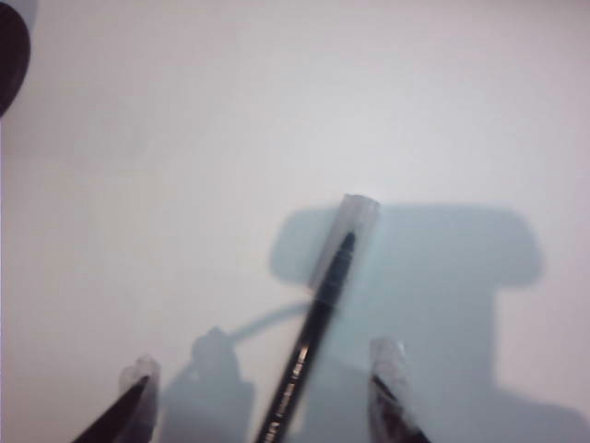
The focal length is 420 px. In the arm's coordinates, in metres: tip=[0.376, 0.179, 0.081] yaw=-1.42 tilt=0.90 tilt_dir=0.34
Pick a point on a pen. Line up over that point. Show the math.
Pen: at (318, 315)
Where the gripper would land: (303, 378)
Offset right in the image ~ 0.006 m
Offset up in the image ~ 0.019 m
Image right, in the arm's axes = (cos(yaw), sin(yaw)) = (cos(-1.42), sin(-1.42)) = (0.150, -0.989)
Image up, in the arm's axes = (-sin(yaw), cos(yaw)) = (0.989, 0.150)
Move = offset right * image right + offset up * image up = 0.006 * (0.150, -0.989) + 0.019 * (0.989, 0.150) = (0.020, -0.003) m
Goal = tip + move = (0.376, 0.179) + (0.020, -0.003) = (0.396, 0.176) m
Length of the move = sqrt(0.020**2 + (-0.003)**2) = 0.02022 m
Lined up before the move (within 0.02 m)? 0.02022 >= 0.02, so no
